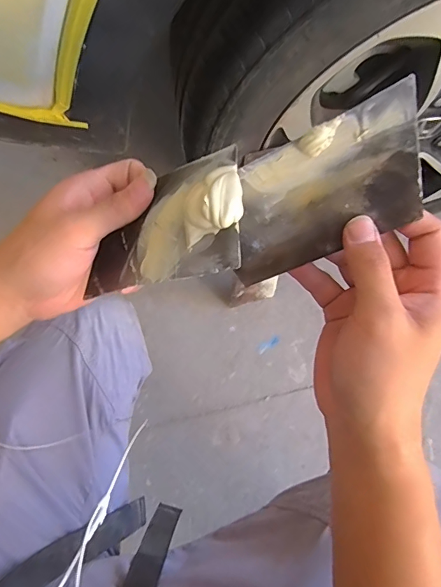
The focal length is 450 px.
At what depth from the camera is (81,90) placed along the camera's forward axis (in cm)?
41.1

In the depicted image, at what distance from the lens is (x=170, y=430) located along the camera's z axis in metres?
0.784

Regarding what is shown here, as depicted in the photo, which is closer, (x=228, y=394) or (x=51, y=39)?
(x=51, y=39)

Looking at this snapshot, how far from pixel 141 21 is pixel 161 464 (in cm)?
66.8

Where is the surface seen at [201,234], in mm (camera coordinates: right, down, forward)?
(-11, -34, 258)

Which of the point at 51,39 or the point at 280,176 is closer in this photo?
the point at 280,176

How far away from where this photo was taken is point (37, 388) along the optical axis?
51.0 centimetres

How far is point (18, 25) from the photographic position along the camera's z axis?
0.335m

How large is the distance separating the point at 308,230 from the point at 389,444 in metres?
0.129

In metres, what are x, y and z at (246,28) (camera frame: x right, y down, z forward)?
(0.024, -0.243, 0.409)

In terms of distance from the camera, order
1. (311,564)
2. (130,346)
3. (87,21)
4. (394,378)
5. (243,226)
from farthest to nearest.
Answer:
(130,346) → (311,564) → (87,21) → (243,226) → (394,378)

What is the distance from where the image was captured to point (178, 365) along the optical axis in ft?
2.692

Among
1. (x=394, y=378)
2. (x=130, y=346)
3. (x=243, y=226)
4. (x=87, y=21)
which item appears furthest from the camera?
(x=130, y=346)

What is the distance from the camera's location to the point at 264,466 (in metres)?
0.785

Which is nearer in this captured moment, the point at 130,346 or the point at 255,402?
the point at 130,346

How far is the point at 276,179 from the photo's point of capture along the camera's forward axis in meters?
0.254

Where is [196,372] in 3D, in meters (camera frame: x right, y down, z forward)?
(-0.044, 0.145, 0.816)

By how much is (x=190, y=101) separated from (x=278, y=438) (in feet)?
1.885

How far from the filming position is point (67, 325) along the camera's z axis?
22.11 inches

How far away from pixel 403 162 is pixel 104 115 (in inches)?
12.85

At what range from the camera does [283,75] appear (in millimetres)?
428

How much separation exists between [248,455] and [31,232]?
0.621m

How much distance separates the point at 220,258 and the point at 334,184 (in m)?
0.075
